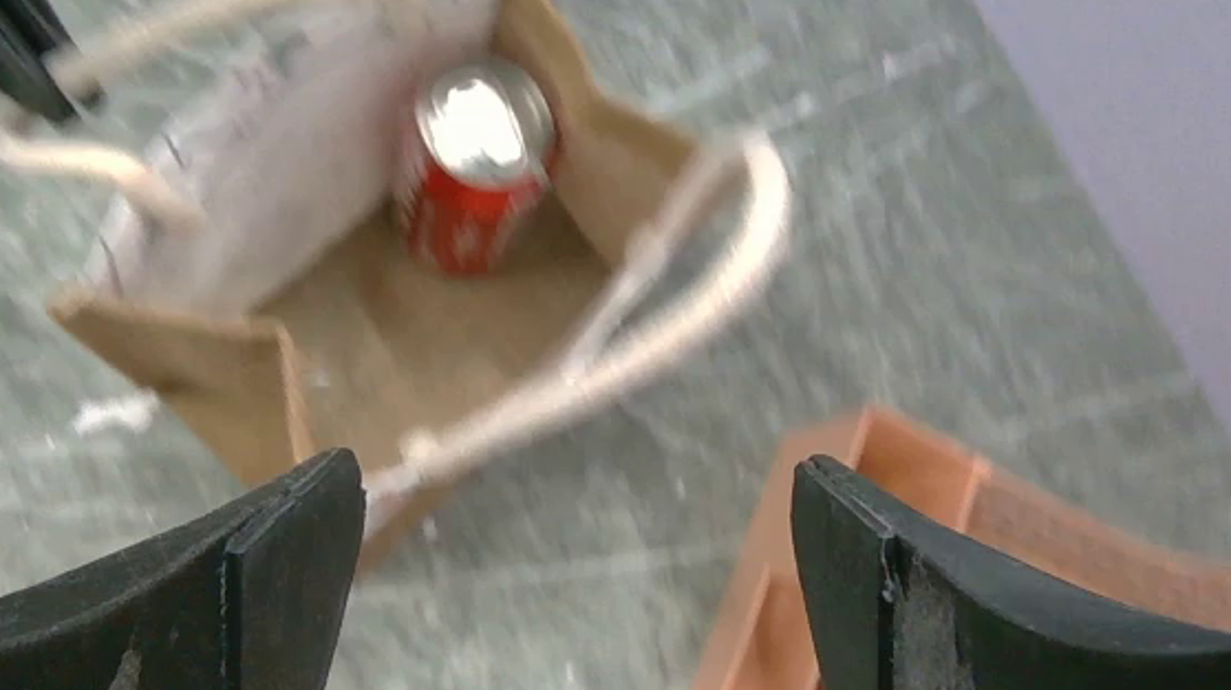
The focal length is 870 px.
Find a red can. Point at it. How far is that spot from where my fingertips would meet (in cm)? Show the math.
Where the fingertips would meet: pixel (592, 459), depth ~ 14.9 cm
Red can: pixel (477, 146), depth ~ 34.6 cm
Ahead = object depth - fingertip depth = 34.6 - 14.9 = 19.7 cm
Right of the fingertips ~ -5.0 cm
Down from the fingertips ~ -10.3 cm
Straight-line distance = sqrt(ahead**2 + right**2 + down**2) = sqrt(19.7**2 + (-5.0)**2 + (-10.3)**2) = 22.8 cm
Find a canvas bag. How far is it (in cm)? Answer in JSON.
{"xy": [252, 289], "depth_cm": 38.7}
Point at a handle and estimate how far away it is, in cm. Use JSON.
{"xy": [135, 38], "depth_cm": 25.4}
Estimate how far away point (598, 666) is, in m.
0.43
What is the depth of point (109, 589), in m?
0.08
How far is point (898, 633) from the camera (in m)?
0.10
